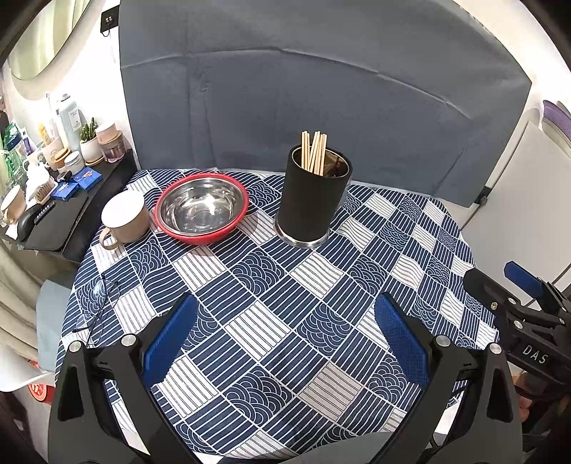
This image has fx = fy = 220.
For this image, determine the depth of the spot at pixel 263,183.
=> Estimated at 533 millimeters.
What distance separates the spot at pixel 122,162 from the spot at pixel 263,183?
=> Best guess: 389 millimeters.
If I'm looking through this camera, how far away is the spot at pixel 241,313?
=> 322 millimeters from the camera.
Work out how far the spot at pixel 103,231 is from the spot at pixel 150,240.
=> About 102 millimeters apart.
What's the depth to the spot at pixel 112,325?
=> It's about 255 millimeters away.
